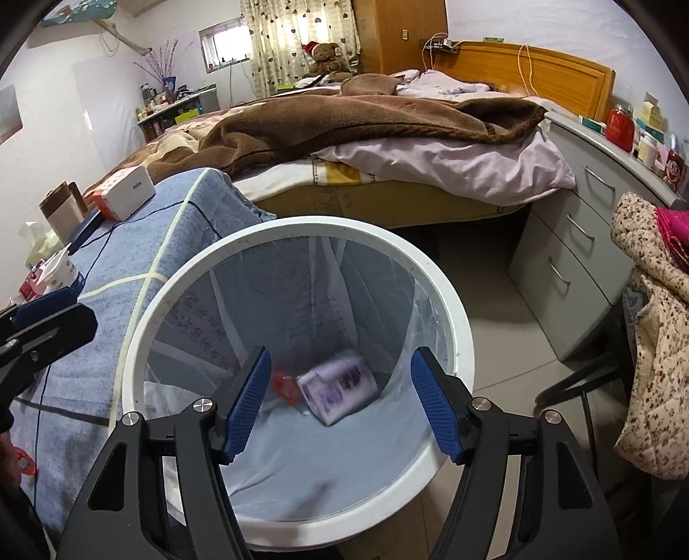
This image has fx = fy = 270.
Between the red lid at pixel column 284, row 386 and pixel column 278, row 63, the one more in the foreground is the red lid at pixel column 284, row 386.
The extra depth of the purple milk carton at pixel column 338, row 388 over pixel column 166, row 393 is 9.0 cm.
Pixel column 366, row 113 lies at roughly 51.0 cm from the camera.
